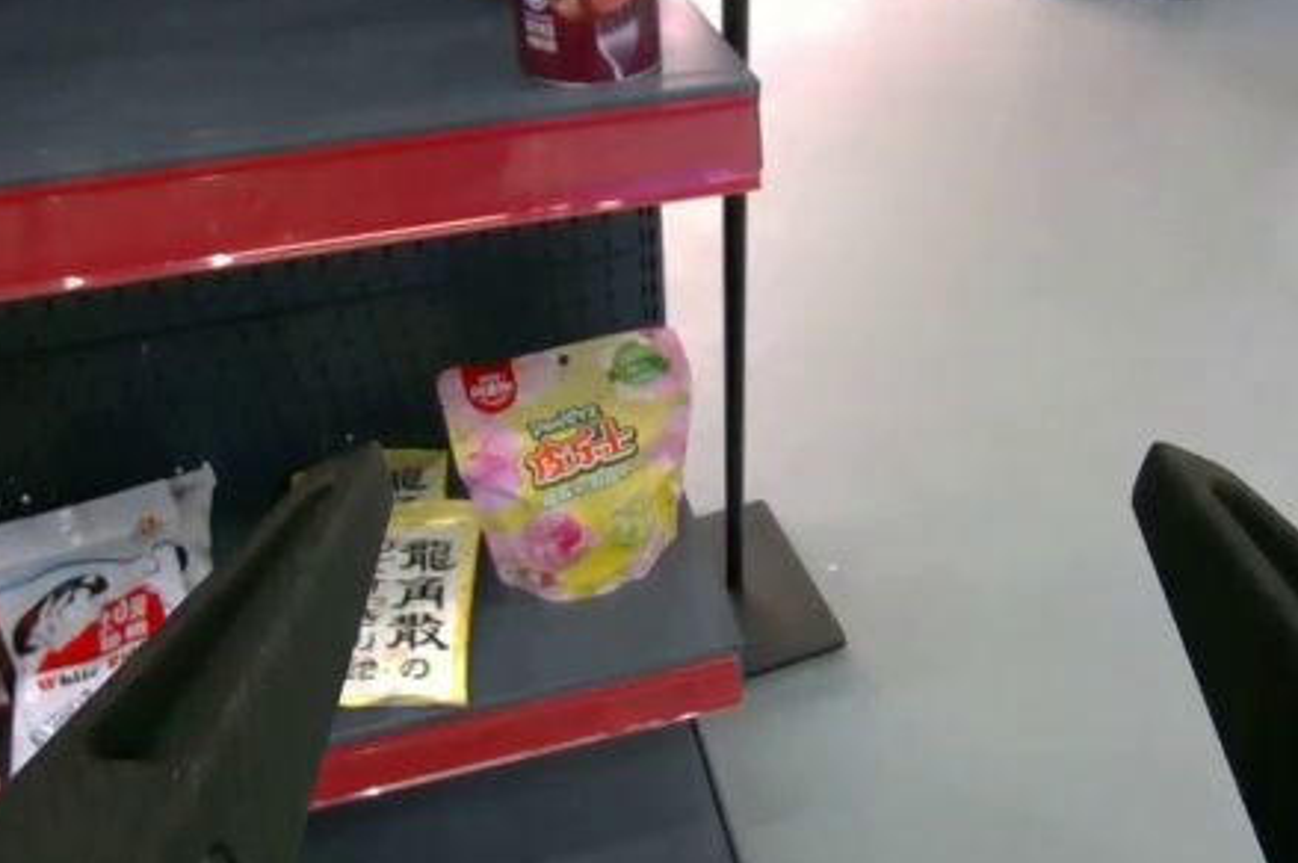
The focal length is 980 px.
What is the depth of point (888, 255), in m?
2.032
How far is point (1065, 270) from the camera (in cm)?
201.7
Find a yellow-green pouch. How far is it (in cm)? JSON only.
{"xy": [578, 468], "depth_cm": 68.8}
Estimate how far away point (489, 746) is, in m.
0.696
